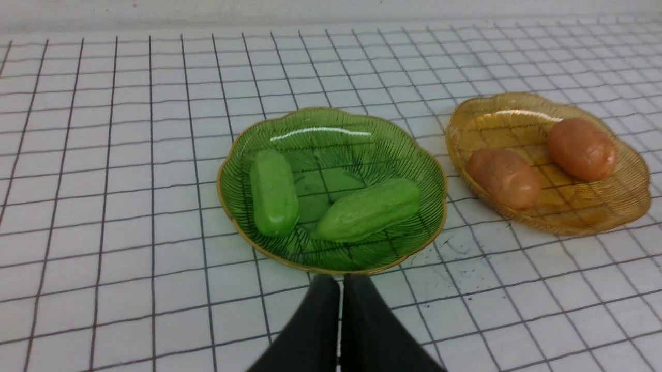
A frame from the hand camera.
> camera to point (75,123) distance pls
Around 56.2 centimeters.
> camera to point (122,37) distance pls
Around 70.7 centimeters.
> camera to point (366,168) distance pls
Around 56.7 centimeters.
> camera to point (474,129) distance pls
Around 63.8 centimeters.
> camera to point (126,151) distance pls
Around 54.0 centimeters.
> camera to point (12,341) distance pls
Around 37.3 centimeters.
